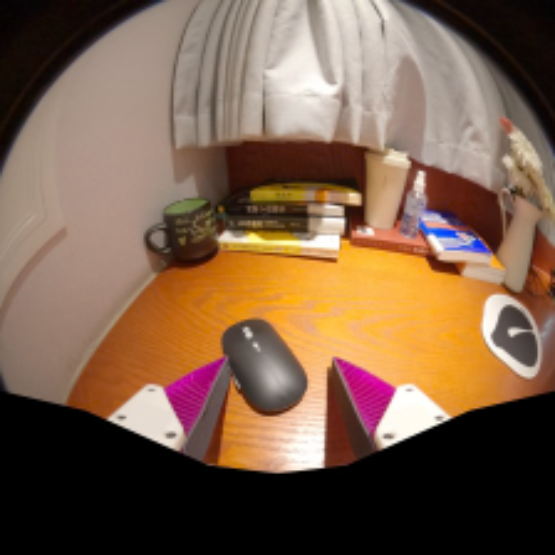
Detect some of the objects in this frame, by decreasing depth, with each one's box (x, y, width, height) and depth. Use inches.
book: [216, 188, 128, 30], 15.9 in
book: [349, 213, 82, 45], 15.1 in
book: [218, 230, 121, 30], 14.6 in
book: [223, 216, 124, 19], 14.4 in
book: [250, 181, 112, 25], 14.2 in
clear spray bottle: [401, 171, 28, 67], 12.5 in
white paper cup: [364, 149, 47, 79], 12.4 in
book: [419, 211, 74, 54], 12.4 in
black mug: [144, 198, 74, 65], 12.2 in
black computer mouse: [223, 320, 84, 94], 6.7 in

